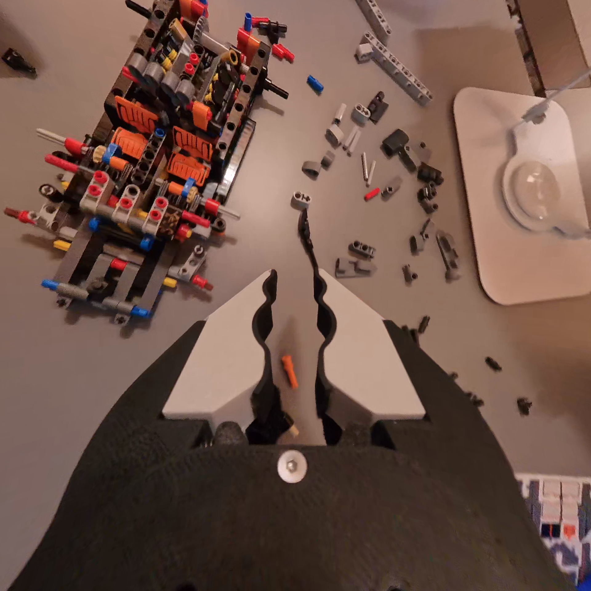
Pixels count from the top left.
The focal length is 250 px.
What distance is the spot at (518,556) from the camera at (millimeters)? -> around 40 mm
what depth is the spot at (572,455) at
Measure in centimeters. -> around 25.1 cm
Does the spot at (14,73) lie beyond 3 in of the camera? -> yes
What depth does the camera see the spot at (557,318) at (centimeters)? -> around 26.4 cm
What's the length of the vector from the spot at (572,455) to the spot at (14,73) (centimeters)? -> around 56.3 cm
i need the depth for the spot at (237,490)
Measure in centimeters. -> around 4.6 cm
